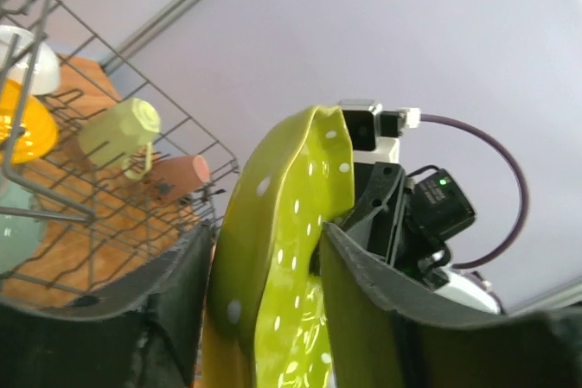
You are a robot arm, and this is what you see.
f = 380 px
**Question:** Can you tell me the distance from the gripper's fingers to the yellow bowl at x=35, y=143? Answer in mm. A rough figure will do.
**Answer:** 381

